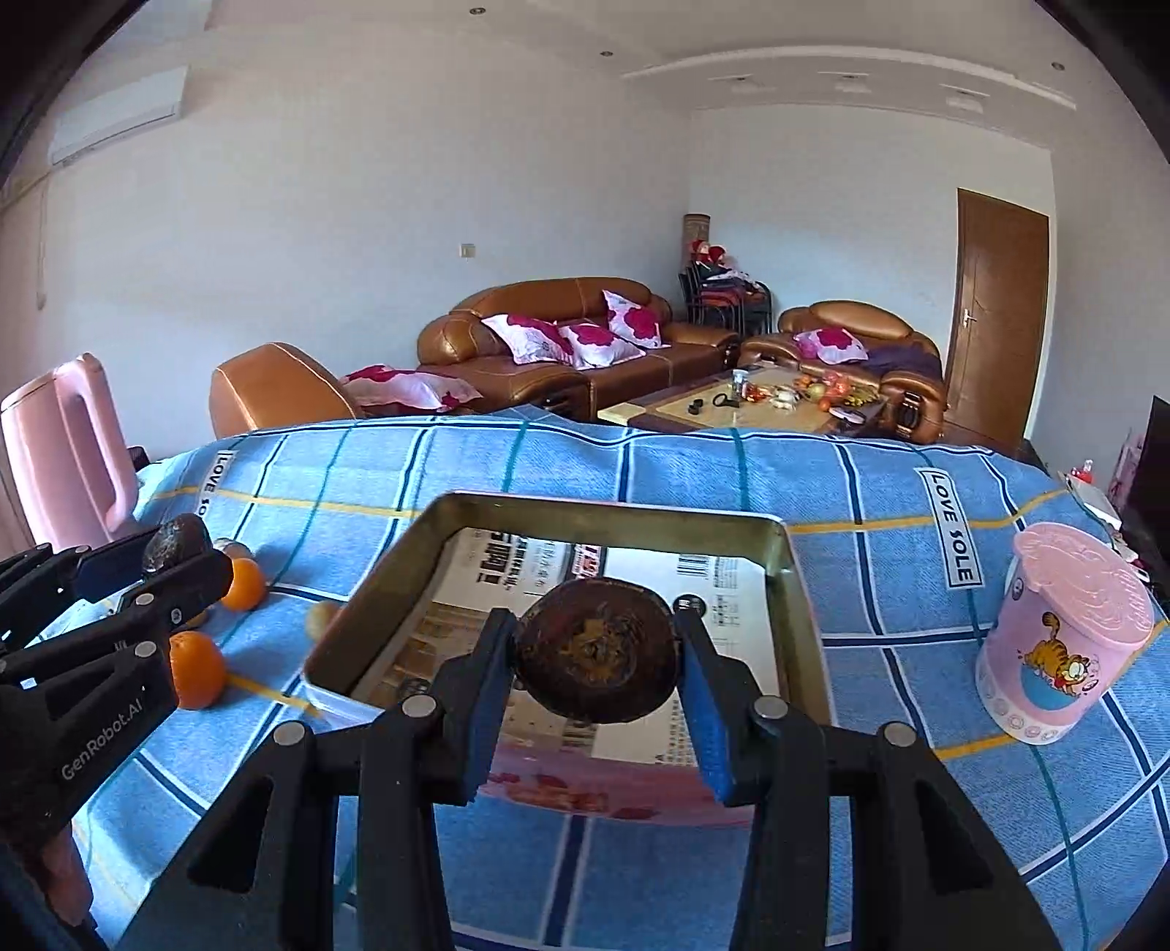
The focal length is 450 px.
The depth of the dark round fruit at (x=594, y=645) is 10.0 cm.
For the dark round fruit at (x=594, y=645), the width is 3.9 cm.
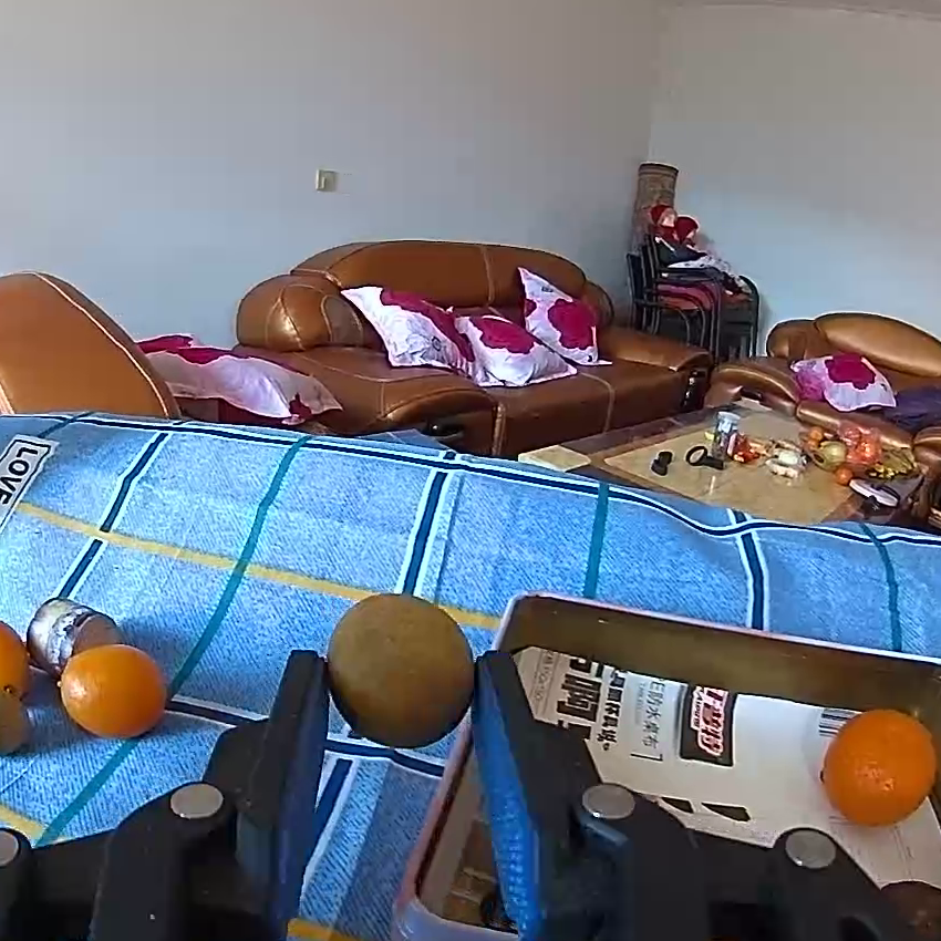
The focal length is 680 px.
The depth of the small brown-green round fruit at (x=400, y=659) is 10.9 cm.
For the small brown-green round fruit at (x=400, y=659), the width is 2.4 cm.
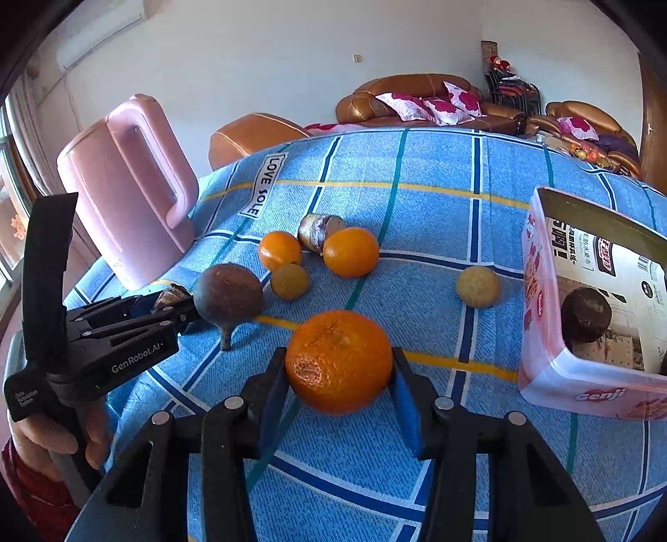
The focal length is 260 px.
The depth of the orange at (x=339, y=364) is 9.3 cm.
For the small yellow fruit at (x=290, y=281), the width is 2.8 cm.
